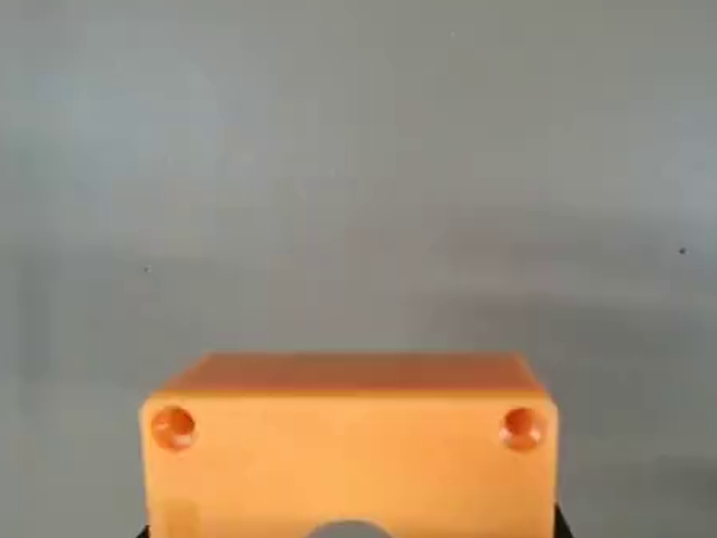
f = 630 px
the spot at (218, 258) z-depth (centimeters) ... 36
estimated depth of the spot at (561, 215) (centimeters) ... 34
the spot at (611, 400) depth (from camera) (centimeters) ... 35
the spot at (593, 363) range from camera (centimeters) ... 35
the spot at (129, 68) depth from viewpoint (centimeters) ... 34
